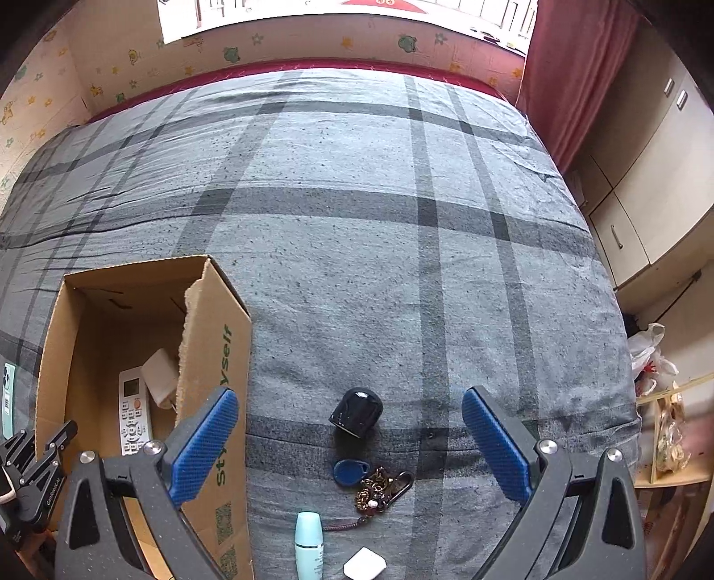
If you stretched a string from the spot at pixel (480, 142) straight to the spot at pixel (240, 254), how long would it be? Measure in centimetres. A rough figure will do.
51 centimetres.

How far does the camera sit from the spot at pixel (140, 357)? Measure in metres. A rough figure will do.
0.25 metres.

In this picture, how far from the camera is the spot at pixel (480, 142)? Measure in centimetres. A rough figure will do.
44 centimetres.

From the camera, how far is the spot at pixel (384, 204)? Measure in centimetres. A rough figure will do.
35 centimetres.

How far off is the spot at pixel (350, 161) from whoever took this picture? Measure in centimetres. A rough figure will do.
39 centimetres.

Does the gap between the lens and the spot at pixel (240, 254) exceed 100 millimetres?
Yep.

